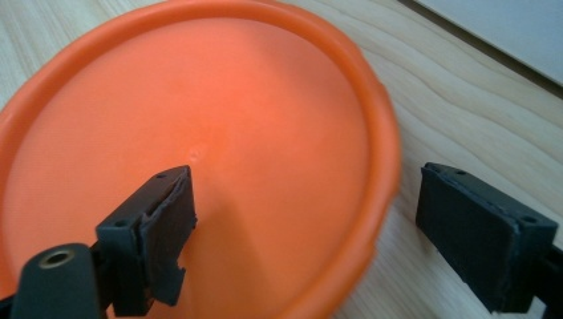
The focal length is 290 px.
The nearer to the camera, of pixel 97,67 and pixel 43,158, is pixel 43,158.
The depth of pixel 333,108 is 10.6 centimetres.
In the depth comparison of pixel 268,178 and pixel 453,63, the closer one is pixel 268,178.
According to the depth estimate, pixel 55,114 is 12.6 centimetres from the camera.
